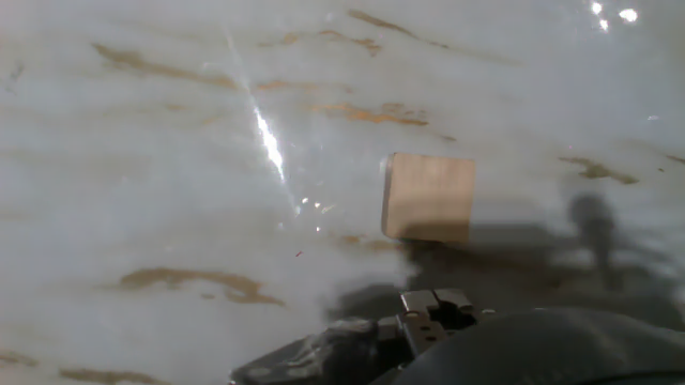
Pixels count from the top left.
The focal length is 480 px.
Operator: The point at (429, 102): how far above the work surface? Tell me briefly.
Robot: It's 0.0 inches up.
